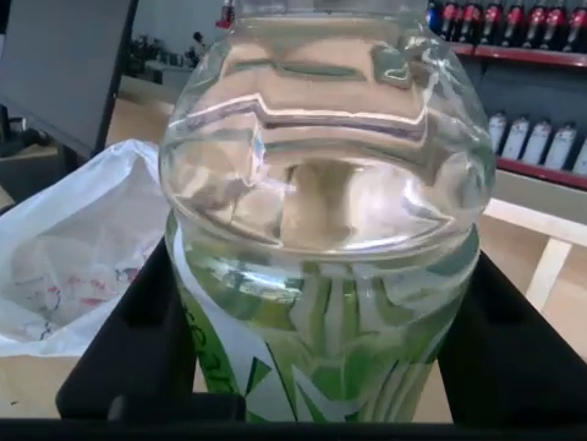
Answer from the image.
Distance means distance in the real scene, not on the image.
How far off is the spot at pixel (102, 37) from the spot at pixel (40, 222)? Close to 27.3 centimeters.
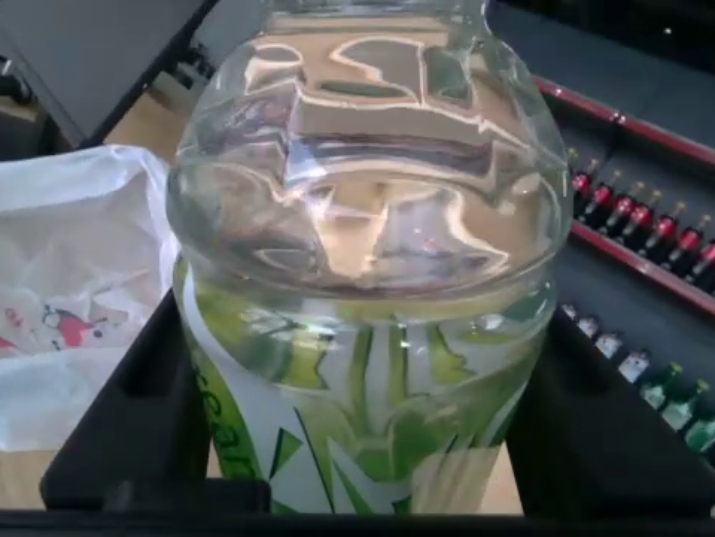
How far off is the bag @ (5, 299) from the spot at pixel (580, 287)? Close to 209.9 centimeters.
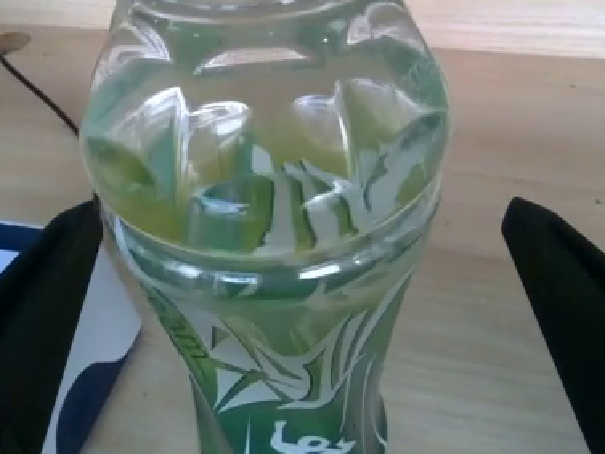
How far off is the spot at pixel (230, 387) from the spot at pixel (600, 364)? Close to 7.3 centimeters.
